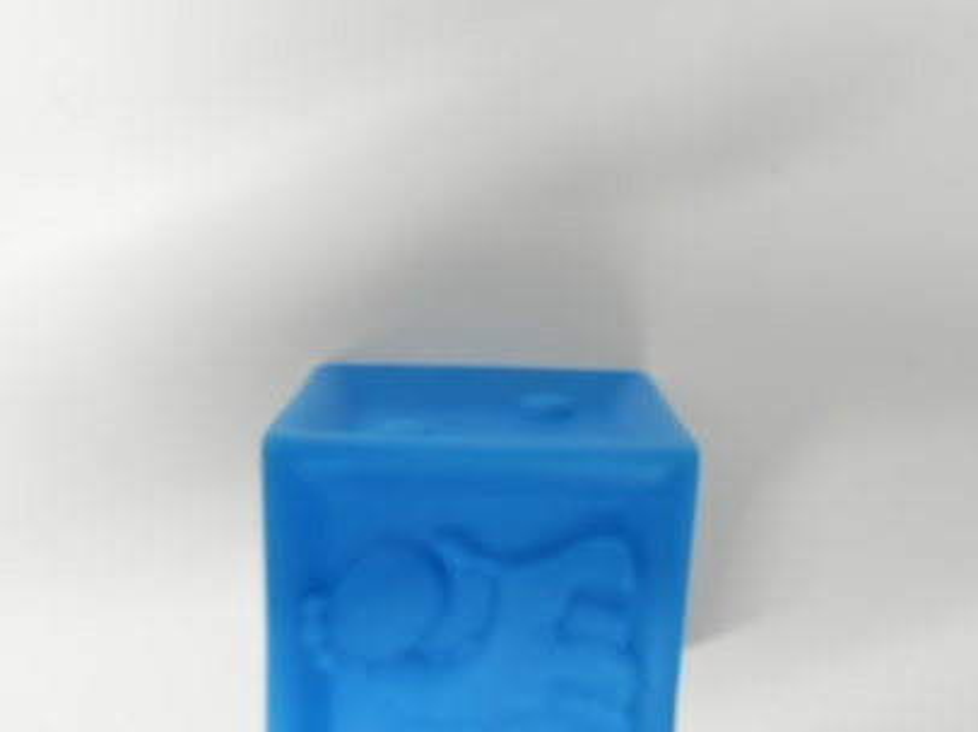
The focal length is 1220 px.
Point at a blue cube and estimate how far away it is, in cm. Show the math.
Pixel: (480, 526)
Edge pixels: (268, 591), (682, 598)
Size in pixels = sqrt((682 - 268)**2 + (598 - 591)**2) = 414 px
Real size ~ 5.2 cm
Depth = focal length * real size / size in pixels = 1220 * 5.2 / 414 = 15.3 cm
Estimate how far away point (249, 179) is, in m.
0.189
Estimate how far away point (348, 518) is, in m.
0.153
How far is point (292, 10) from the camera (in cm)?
18.2
